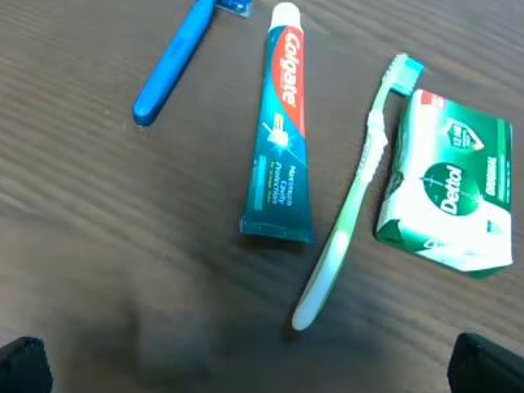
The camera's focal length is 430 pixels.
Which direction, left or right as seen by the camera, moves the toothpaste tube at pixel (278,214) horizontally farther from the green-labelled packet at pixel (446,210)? left
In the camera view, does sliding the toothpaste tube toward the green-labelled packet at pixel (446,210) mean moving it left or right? right
